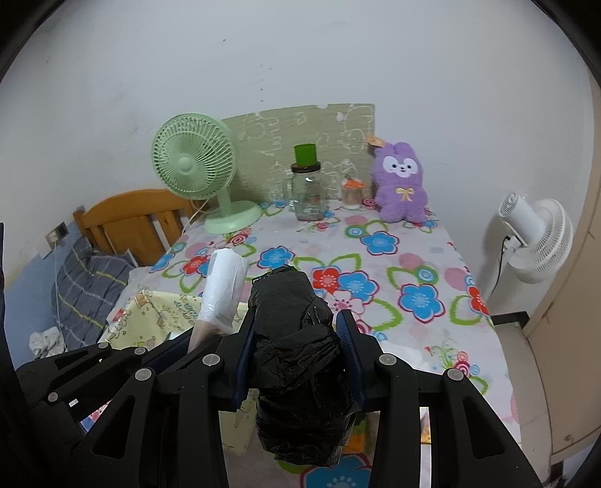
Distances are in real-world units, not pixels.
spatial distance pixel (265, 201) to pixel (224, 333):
63 centimetres.
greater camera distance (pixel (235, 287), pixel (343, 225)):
Pixel (343, 225).
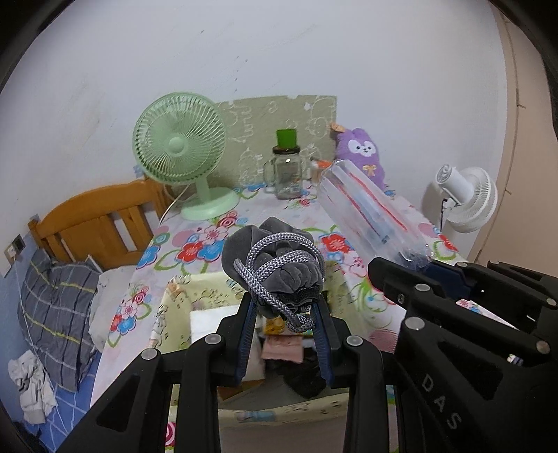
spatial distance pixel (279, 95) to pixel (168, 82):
34 centimetres.
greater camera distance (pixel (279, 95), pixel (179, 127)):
Pixel (279, 95).
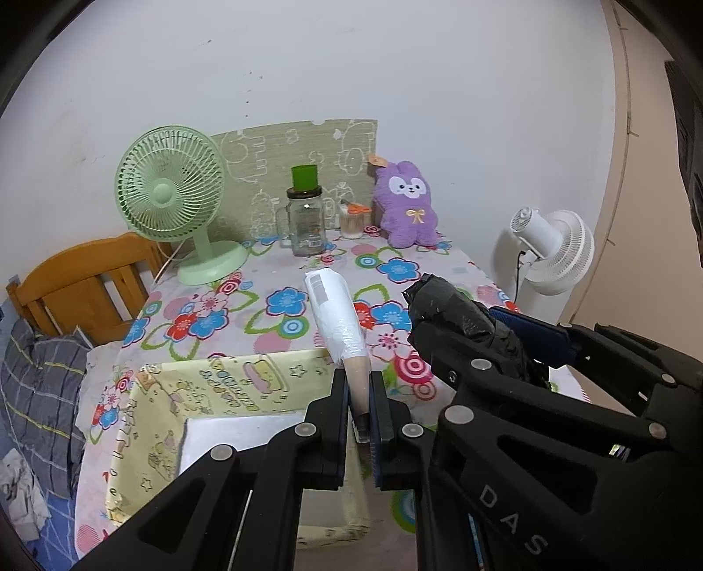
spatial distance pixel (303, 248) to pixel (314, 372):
37 centimetres.
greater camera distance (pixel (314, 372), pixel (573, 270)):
Pixel (573, 270).
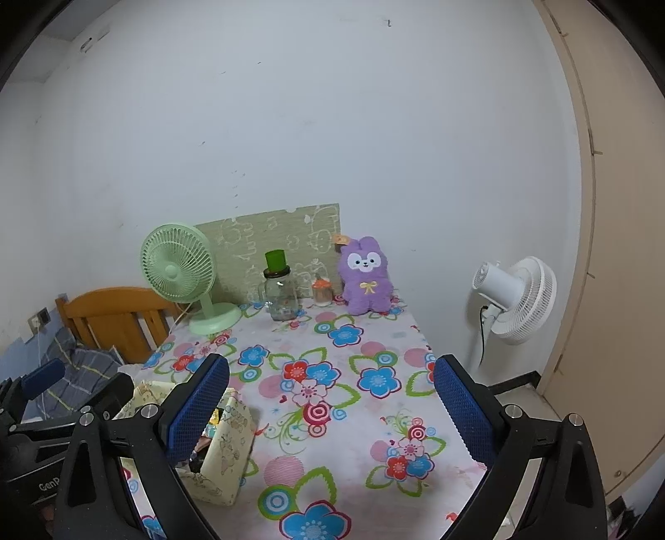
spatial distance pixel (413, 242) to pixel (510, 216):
40 centimetres.
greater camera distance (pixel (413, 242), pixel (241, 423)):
Pixel (413, 242).
